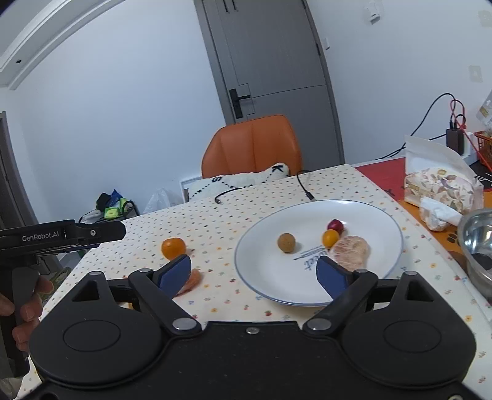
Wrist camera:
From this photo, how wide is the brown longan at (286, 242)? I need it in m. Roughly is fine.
0.03m
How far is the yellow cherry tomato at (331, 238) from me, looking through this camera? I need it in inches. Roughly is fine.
11in
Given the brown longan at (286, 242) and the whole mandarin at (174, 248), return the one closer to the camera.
the brown longan
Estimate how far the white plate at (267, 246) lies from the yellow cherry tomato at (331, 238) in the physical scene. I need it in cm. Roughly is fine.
9cm
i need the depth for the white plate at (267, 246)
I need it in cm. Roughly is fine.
32cm
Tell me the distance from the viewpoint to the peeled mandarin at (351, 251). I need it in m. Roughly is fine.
0.25m
